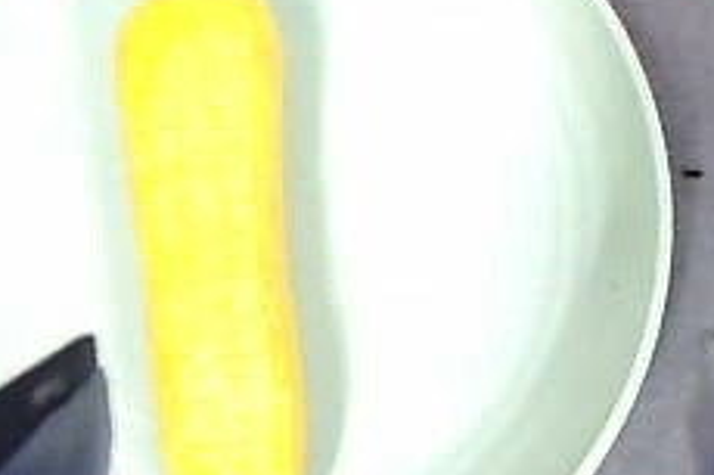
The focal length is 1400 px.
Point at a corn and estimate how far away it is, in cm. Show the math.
Position in the image: (200, 45)
Edge pixels: (142, 277), (288, 267)
Span in the image = sqrt((288 - 142)**2 + (277 - 267)**2) = 146 px
Physical span ~ 3.3 cm
Depth = focal length * physical span / span in the image = 1400 * 3.3 / 146 = 31.6 cm
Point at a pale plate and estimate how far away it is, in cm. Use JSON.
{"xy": [476, 150], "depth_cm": 35.5}
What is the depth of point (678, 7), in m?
0.37
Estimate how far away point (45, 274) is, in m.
0.34
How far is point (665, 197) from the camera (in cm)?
33.5
